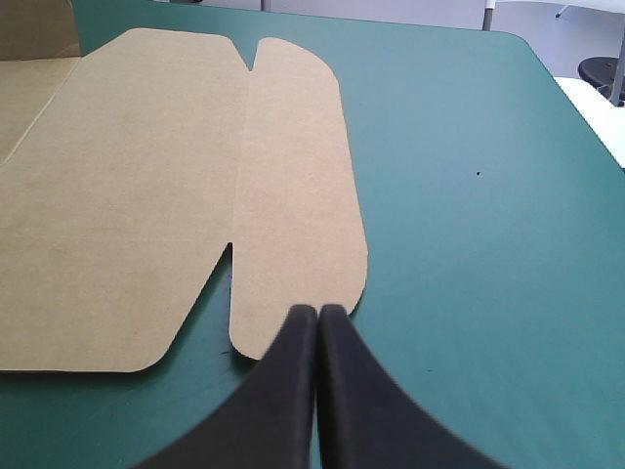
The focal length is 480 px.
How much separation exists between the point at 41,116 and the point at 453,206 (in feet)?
1.26

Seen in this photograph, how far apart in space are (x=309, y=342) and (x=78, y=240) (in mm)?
293

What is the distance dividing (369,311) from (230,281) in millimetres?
96

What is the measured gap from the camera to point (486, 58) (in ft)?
2.16

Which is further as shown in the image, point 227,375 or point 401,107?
point 401,107

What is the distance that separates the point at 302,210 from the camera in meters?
0.39

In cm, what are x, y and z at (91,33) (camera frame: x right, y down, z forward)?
(-27.2, -22.0, 60.2)

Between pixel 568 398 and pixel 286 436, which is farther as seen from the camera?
pixel 568 398

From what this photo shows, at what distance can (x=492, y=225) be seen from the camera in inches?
15.81

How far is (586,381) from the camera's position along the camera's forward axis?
11.84 inches

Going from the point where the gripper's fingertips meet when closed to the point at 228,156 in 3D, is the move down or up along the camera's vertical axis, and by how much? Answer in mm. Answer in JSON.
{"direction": "up", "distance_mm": 82}

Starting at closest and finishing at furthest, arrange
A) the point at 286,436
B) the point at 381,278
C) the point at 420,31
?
1. the point at 286,436
2. the point at 381,278
3. the point at 420,31

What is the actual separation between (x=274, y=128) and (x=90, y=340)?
268mm

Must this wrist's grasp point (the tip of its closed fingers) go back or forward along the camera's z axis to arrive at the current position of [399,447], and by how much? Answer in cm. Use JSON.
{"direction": "back", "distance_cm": 5.8}

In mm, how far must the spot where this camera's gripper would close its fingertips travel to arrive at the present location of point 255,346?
181

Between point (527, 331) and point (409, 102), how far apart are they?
30.4cm

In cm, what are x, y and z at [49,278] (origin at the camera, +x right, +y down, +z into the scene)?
(-16.9, 4.3, 31.4)

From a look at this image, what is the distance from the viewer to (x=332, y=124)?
1.627 feet

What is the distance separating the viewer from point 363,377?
0.09 meters

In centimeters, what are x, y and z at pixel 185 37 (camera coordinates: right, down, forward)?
(-16.0, -22.1, 61.5)

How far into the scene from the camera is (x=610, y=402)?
0.957ft

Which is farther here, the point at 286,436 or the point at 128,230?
the point at 128,230

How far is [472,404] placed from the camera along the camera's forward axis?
28.1 cm

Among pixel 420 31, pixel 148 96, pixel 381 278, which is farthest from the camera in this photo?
pixel 420 31

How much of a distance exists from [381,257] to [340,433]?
0.30 m

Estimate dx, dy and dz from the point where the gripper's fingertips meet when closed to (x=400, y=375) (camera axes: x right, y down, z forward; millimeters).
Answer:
(52, 66, 168)

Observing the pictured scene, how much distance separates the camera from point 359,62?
61.3 centimetres
